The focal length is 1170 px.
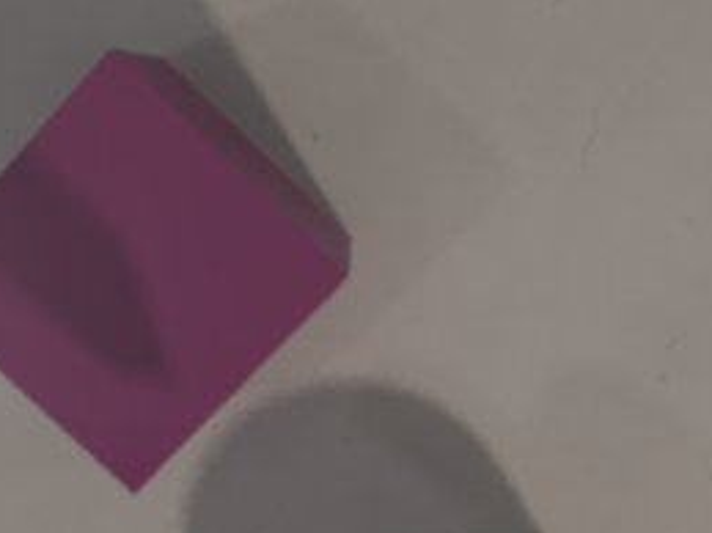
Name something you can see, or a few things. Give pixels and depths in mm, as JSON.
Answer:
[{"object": "cube", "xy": [133, 265], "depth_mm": 134}]

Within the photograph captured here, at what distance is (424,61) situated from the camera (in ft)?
0.549

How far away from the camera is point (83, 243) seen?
0.134 meters

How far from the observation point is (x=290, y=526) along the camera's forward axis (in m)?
0.177

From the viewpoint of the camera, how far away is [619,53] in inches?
6.59
